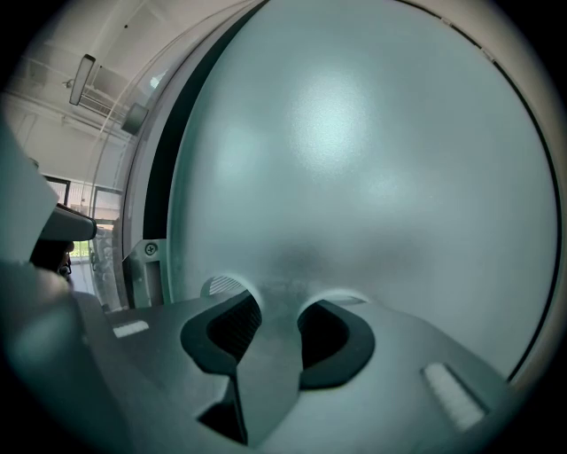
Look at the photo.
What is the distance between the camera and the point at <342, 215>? ~9.5 cm
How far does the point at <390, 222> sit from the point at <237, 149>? ~14.3 cm
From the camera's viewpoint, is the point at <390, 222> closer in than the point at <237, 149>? yes
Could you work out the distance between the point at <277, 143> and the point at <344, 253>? ~10.4 cm
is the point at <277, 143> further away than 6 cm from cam yes
